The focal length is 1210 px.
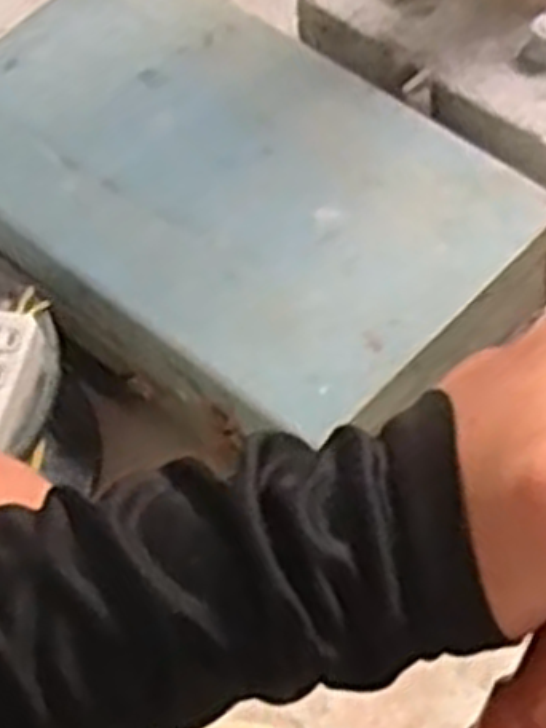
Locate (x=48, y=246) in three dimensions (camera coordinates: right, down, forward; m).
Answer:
(-0.174, -0.089, 0.968)

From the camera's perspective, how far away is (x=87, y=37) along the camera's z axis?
1.10 metres

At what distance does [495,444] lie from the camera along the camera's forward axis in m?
0.28

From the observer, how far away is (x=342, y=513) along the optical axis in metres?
0.30

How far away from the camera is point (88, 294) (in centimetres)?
95.4

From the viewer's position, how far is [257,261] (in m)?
0.93

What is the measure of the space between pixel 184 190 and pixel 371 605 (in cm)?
74.4

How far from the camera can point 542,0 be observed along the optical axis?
1.06 metres

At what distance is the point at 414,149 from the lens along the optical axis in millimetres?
969

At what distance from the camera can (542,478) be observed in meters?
0.26

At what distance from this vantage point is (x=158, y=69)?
107.4 cm

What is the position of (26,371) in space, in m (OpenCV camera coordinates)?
(-0.176, 0.007, 0.879)

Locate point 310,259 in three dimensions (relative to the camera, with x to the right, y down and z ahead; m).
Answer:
(0.029, -0.077, 0.932)
